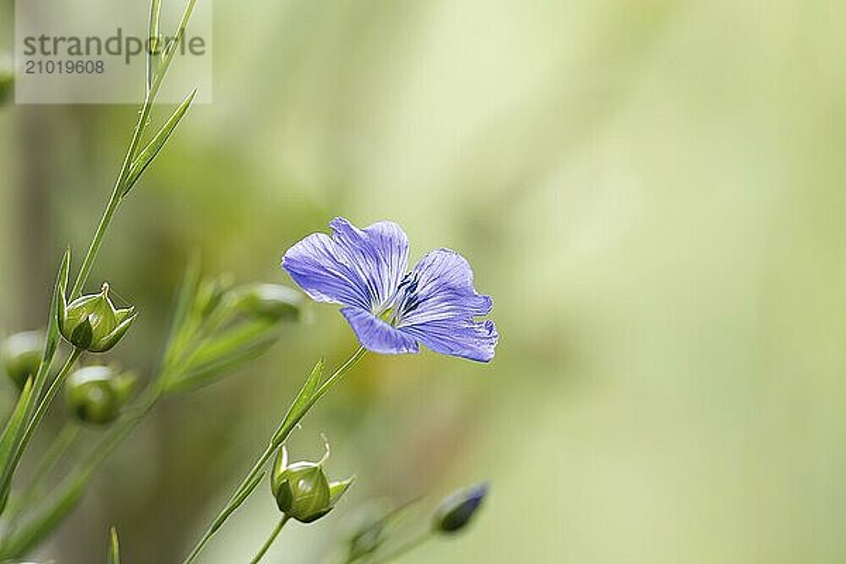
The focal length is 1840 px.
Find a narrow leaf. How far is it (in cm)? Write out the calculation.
Location: (157, 144)
Edges: (121, 195), (196, 90)
Size in pixels = sqrt((196 - 121)**2 + (195 - 90)**2) = 129 px
Physical size ~ 1.3 cm
Distance = focal length * physical size / size in pixels = 1840 * 1.3 / 129 = 18.5 cm
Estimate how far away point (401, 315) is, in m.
0.21
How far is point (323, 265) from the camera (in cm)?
20.1
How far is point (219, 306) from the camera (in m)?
0.24
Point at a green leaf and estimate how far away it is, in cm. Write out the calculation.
Location: (223, 354)
Edges: (165, 388), (277, 325)
Size in pixels = sqrt((277 - 165)**2 + (388 - 325)**2) = 129 px
Physical size ~ 1.7 cm
Distance = focal length * physical size / size in pixels = 1840 * 1.7 / 129 = 24.2 cm
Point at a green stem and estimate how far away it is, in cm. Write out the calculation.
Location: (113, 199)
Edges: (71, 301), (154, 93)
Size in pixels = sqrt((154 - 71)**2 + (301 - 93)**2) = 224 px
Physical size ~ 2.3 cm
Distance = focal length * physical size / size in pixels = 1840 * 2.3 / 224 = 18.9 cm
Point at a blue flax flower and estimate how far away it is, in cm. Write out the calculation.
Location: (395, 291)
Edges: (293, 246), (497, 339)
Size in pixels = sqrt((497 - 293)**2 + (339 - 246)**2) = 224 px
Physical size ~ 2.5 cm
Distance = focal length * physical size / size in pixels = 1840 * 2.5 / 224 = 20.5 cm
